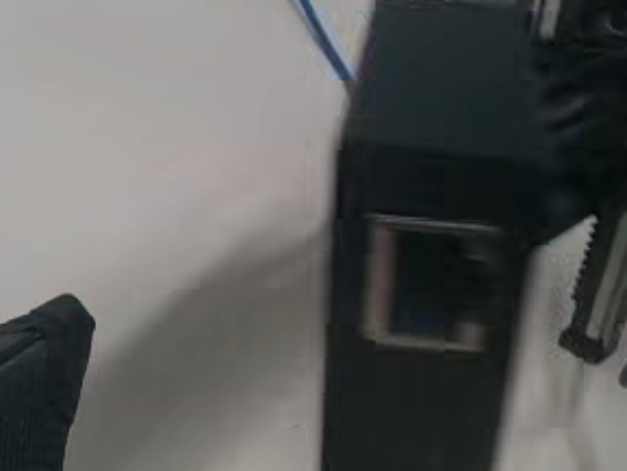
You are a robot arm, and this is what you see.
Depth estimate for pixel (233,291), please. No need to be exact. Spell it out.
twenty-seven centimetres

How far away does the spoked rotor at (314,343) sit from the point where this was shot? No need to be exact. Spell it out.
can't see any spoked rotor

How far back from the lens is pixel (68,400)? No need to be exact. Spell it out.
ten centimetres

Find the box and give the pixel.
(426,322)

